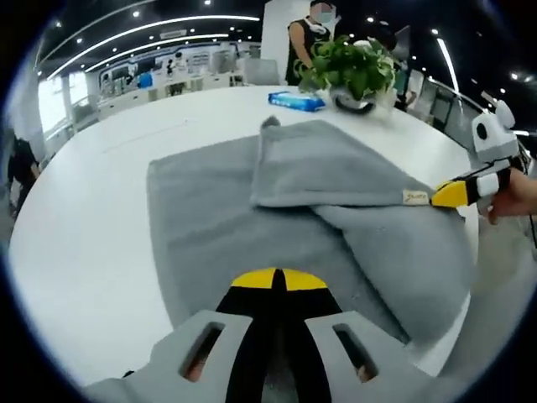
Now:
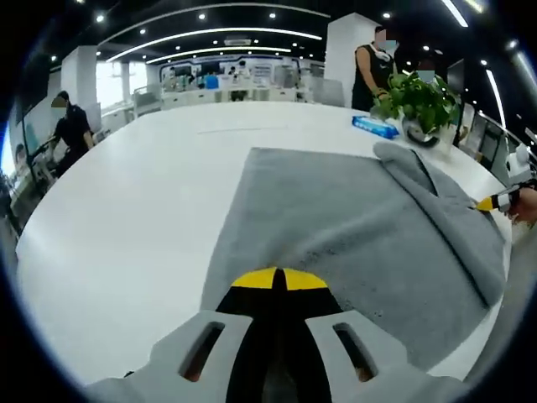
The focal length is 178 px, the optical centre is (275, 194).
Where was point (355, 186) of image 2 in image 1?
[221, 190]
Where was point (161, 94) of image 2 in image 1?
[98, 103]
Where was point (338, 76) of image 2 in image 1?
[274, 55]
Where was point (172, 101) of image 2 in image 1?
[109, 108]
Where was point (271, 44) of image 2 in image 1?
[207, 31]
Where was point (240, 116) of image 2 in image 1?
[149, 119]
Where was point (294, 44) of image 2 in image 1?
[232, 28]
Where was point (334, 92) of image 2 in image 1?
[268, 71]
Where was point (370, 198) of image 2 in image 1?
[234, 204]
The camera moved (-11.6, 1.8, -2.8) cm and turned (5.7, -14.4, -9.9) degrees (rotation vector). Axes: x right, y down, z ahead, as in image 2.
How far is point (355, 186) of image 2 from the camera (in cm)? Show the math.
Match in image 1: (221, 190)
Lens distortion: too large to triangulate
Depth by eye ≈ 21.9 cm
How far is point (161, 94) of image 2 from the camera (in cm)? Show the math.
Match in image 1: (98, 103)
Lens distortion: too large to triangulate
Depth by eye ≈ 174.9 cm
